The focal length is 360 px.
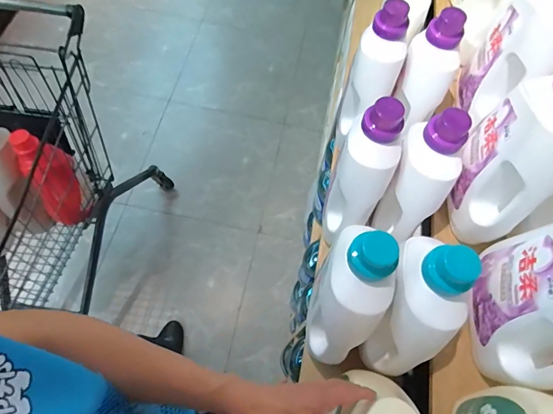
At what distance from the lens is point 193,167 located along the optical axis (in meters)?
1.75

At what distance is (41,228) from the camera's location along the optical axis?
1075mm

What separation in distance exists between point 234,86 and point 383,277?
1.65 meters

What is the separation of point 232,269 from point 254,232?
0.18m

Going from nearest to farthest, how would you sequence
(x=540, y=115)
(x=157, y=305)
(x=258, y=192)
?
1. (x=540, y=115)
2. (x=157, y=305)
3. (x=258, y=192)

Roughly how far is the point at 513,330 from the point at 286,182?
1251 millimetres

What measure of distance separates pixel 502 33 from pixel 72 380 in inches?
33.42

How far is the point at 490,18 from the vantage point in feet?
2.53

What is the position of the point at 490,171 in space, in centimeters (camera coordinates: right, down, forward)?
(34.5, -5.8, 58.4)

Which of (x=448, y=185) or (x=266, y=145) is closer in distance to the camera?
(x=448, y=185)

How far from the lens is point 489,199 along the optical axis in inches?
24.19

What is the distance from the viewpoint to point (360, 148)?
0.63 meters

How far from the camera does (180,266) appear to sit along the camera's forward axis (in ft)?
5.07

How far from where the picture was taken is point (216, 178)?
5.658 feet

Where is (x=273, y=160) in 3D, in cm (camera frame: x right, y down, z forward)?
(-1.6, -22.5, 176.0)

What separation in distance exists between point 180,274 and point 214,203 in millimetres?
349

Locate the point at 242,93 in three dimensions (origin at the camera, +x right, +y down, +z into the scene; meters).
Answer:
(-0.179, -0.601, 1.909)

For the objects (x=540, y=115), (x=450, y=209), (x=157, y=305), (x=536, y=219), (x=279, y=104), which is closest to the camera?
(x=540, y=115)

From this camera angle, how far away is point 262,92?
6.321 feet

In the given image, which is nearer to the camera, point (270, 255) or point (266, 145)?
point (270, 255)

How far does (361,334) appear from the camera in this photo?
0.53m

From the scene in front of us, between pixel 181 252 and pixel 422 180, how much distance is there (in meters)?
1.18
